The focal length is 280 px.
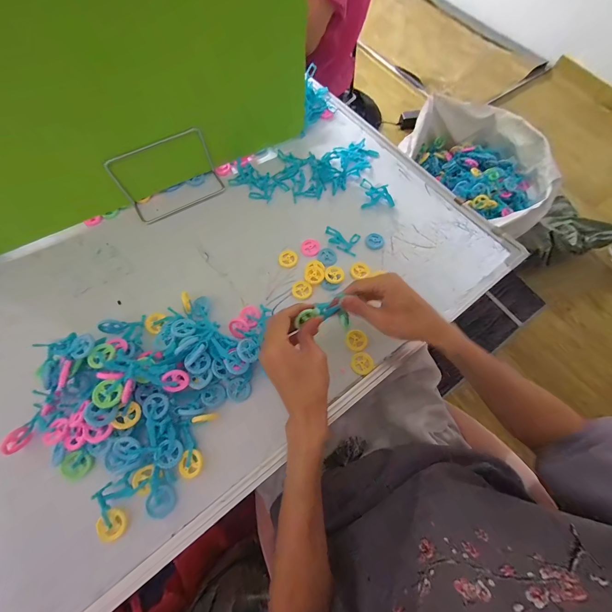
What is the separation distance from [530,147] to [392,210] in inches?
15.60

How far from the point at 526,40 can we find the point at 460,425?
2.604 m

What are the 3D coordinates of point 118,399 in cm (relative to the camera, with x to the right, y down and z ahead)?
(-20.6, 10.2, 30.6)

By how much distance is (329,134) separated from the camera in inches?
22.49

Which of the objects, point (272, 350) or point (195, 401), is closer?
point (272, 350)

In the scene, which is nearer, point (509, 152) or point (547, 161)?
point (547, 161)

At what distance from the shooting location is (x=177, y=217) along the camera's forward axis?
0.470 metres

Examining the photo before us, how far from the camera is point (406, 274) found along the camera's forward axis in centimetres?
44.1

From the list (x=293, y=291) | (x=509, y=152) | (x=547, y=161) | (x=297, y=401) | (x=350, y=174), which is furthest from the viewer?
(x=509, y=152)

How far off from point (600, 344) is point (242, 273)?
4.322 feet

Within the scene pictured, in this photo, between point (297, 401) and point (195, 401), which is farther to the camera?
point (195, 401)

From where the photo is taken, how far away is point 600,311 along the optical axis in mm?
1046

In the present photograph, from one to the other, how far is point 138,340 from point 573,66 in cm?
215.7

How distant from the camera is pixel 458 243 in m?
0.465

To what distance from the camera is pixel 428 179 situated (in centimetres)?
51.3

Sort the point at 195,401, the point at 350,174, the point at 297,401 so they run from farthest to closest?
the point at 350,174 > the point at 195,401 > the point at 297,401

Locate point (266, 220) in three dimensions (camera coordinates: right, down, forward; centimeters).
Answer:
(-6.7, -14.4, 47.1)

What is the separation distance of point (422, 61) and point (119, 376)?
2.101m

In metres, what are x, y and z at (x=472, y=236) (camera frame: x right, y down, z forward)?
(0.279, -0.116, 0.468)

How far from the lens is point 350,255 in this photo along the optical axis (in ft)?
1.460

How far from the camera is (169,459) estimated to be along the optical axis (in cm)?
31.6

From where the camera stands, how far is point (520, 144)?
616 mm

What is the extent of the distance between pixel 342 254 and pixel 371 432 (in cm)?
30.4
